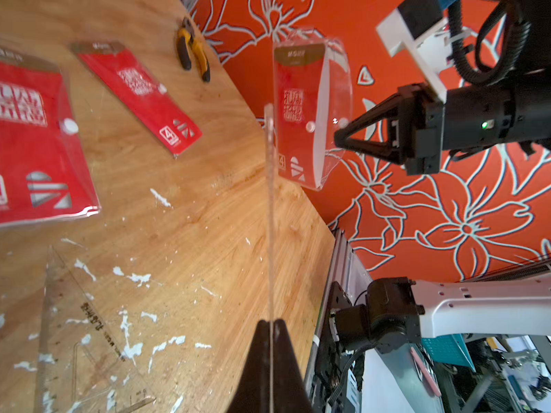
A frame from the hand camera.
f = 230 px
| straight-line distance the table at [205, 221] to the point at [90, 325] | 15.5 cm |
| farther target (the point at [527, 92], the table at [205, 221]) | the table at [205, 221] |
| measured depth of the ruler set pouch at [308, 115] | 27.3 cm |
